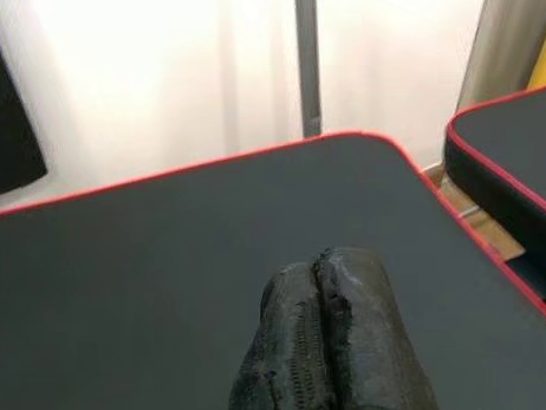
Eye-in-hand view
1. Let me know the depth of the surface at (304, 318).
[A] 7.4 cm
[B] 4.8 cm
A
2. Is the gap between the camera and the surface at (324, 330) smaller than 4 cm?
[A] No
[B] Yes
A
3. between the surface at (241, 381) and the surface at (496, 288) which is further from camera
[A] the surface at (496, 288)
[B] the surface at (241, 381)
A
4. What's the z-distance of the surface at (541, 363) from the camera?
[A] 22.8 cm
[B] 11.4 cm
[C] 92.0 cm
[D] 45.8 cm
A
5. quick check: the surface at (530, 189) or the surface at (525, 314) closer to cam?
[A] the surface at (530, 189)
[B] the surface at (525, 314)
B
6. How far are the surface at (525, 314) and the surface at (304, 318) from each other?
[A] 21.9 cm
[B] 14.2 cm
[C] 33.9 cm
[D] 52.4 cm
A
